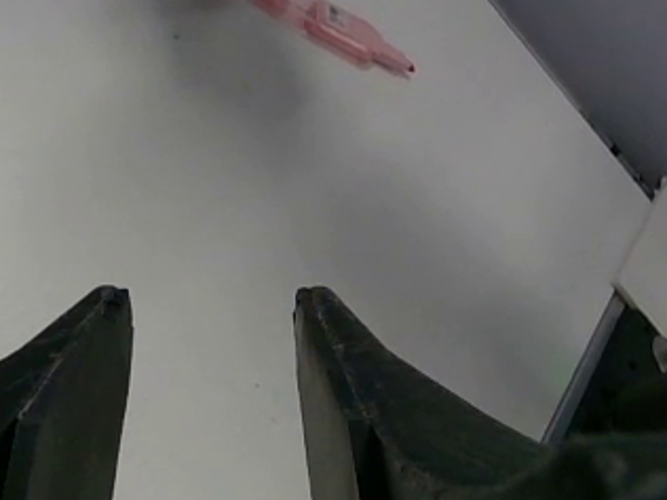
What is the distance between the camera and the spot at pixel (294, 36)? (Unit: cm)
46.3cm

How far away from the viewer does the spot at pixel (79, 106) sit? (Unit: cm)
34.7cm

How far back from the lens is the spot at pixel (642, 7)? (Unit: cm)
65.5cm

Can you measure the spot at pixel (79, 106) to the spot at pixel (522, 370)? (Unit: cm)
27.2cm

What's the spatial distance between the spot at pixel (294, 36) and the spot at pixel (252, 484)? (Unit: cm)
25.3cm

